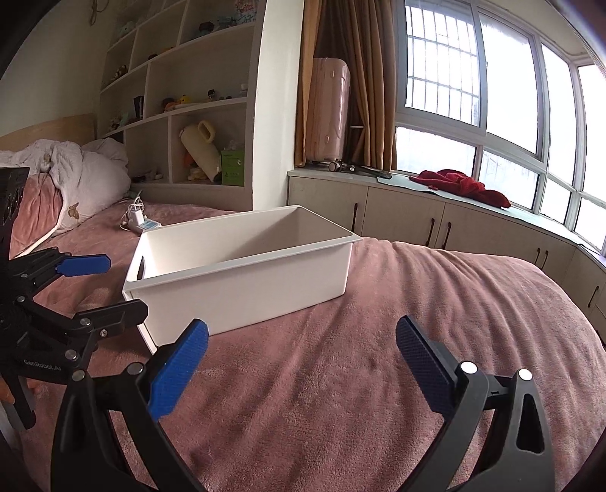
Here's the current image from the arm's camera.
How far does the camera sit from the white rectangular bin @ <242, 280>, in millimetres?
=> 248 millimetres
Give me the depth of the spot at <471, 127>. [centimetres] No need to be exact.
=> 110 centimetres
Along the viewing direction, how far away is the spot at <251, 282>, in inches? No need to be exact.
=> 10 inches
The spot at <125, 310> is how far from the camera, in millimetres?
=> 114 millimetres
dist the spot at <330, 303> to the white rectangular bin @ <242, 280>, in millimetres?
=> 140 millimetres
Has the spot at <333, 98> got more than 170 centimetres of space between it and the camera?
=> No
